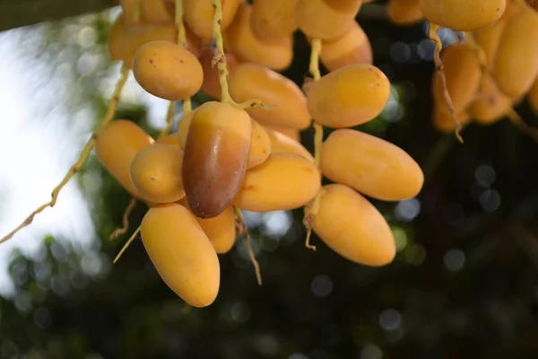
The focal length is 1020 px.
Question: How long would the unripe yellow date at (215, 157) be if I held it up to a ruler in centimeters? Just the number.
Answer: 3.6

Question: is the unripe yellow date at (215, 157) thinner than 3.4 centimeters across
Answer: Yes

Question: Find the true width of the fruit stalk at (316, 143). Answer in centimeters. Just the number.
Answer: 0.3

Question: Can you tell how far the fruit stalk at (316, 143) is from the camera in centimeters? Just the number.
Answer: 36.9

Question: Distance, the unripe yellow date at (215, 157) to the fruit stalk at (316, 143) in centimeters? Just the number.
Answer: 6.0

